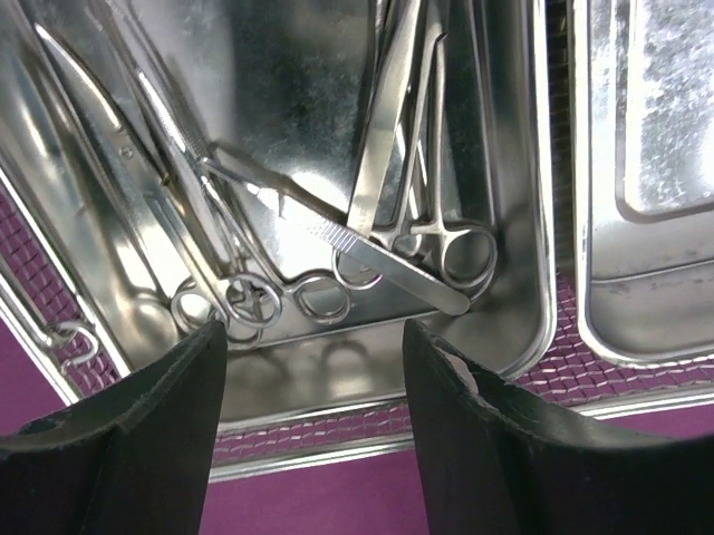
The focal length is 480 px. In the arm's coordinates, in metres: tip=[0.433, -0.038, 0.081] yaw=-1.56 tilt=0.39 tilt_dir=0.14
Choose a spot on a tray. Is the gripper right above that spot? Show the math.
Tray: at (677, 105)
Spot straight below the gripper: (321, 246)
Offset right in the picture ≈ 0.126 m
Offset up in the picture ≈ 0.058 m
Picture right, in the arm's axes = (cos(yaw), sin(yaw)) = (cos(-1.56), sin(-1.56)) = (0.011, -1.000)
Picture up, in the arm's axes = (-sin(yaw), cos(yaw)) = (1.000, 0.011)
Move = offset right × picture right + offset up × picture up = 0.126 × (0.011, -1.000) + 0.058 × (1.000, 0.011) = (0.059, -0.125) m
Goal = tip + move = (0.433, -0.038) + (0.059, -0.125) = (0.492, -0.163) m
Distance to move = √(0.059² + (-0.125)²) = 0.138 m
Lined up (within 0.02 m)? 0.138 ≥ 0.02, so no
